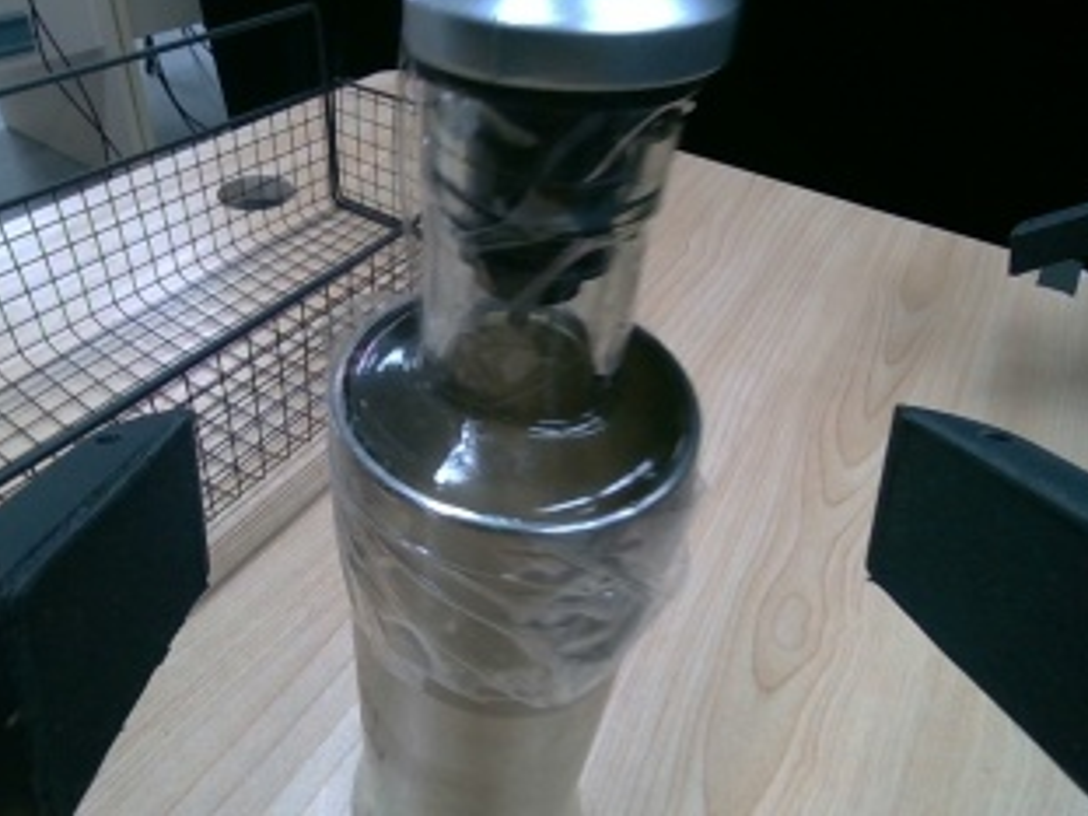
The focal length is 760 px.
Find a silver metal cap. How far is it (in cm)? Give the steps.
Location: (533, 33)
Opposite edges: (404, 33), (732, 33)
Size in pixels = 732 - 404 = 328 px
Actual size ≈ 3.2 cm
Depth = focal length · actual size / size in pixels = 760 · 3.2 / 328 = 7.4 cm
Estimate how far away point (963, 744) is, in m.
0.241
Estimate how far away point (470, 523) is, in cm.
9.7
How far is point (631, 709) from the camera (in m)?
0.244
